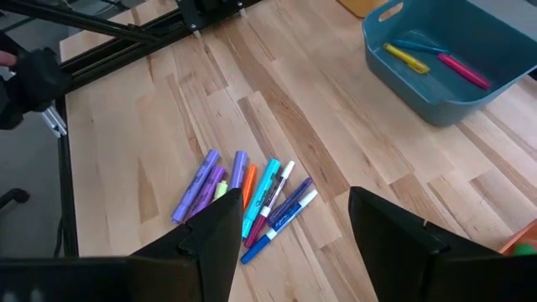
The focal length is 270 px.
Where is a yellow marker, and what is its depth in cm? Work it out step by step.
Position in the image: (416, 65)
Endpoints: (384, 44), (427, 72)
Apparent size = √((427 − 384)² + (72 − 44)²) = 51 px
Actual size ≈ 8.8 cm
Distance from the camera = focal length × actual size / apparent size = 270 × 8.8 / 51 = 46.6 cm
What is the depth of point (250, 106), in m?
0.473
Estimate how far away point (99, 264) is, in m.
0.035
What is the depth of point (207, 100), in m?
0.497
